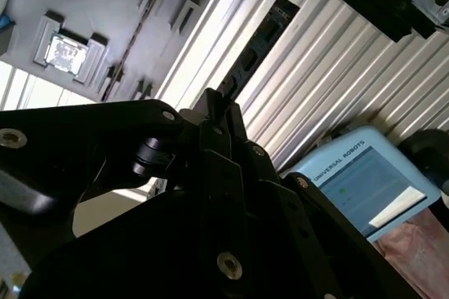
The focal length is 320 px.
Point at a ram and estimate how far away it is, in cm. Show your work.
Pixel: (260, 46)
Edges: (226, 96), (289, 1)
Span in pixels = sqrt((289 - 226)^2 + (96 - 1)^2) = 114 px
True span ≈ 4.8 cm
Distance = focal length * true span / span in pixels = 320 * 4.8 / 114 = 13.5 cm
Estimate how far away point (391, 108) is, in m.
0.420
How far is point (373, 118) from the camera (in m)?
0.427
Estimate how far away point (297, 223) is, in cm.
8.3
